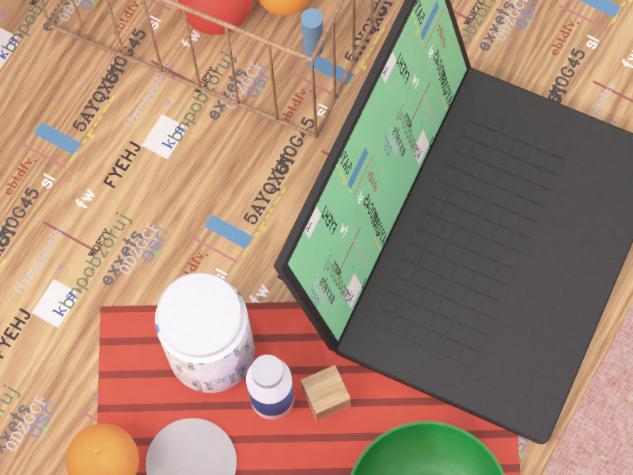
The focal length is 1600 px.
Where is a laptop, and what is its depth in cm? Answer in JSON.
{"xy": [463, 230], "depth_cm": 165.5}
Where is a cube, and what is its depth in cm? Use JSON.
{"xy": [325, 393], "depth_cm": 157.7}
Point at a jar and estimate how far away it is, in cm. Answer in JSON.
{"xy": [205, 332], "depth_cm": 149.0}
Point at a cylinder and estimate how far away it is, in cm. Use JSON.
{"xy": [311, 30], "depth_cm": 167.8}
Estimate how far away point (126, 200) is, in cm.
168.8
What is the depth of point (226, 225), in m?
1.677
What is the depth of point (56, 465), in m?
1.598
